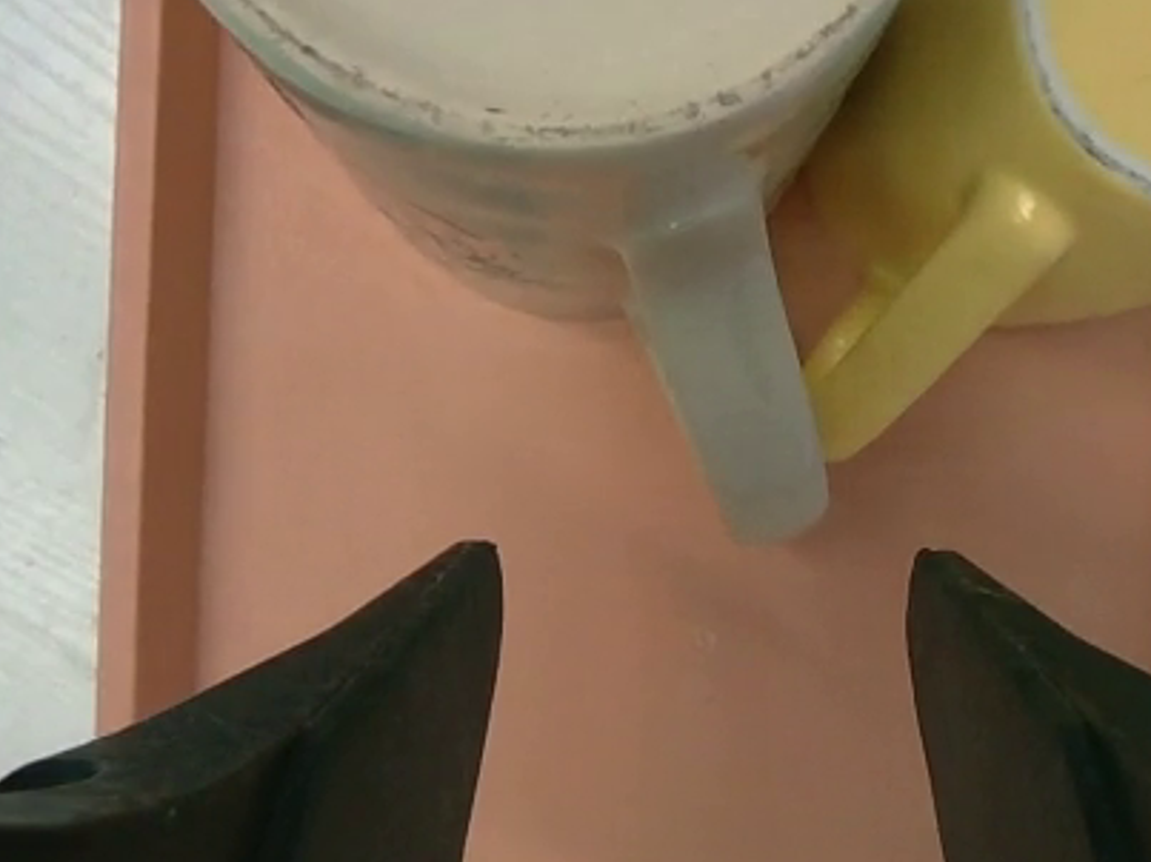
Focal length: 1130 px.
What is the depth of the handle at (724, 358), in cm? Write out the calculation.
True size ≈ 1.8 cm
Opposite edges: (659, 373), (793, 343)
Size in the image = √((793 - 659)² + (373 - 343)²) = 137 px
Distance = focal length · true size / size in the image = 1130 · 1.8 / 137 = 14.8 cm
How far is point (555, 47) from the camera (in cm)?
9.1
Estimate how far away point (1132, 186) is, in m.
0.134
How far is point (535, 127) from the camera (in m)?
0.092
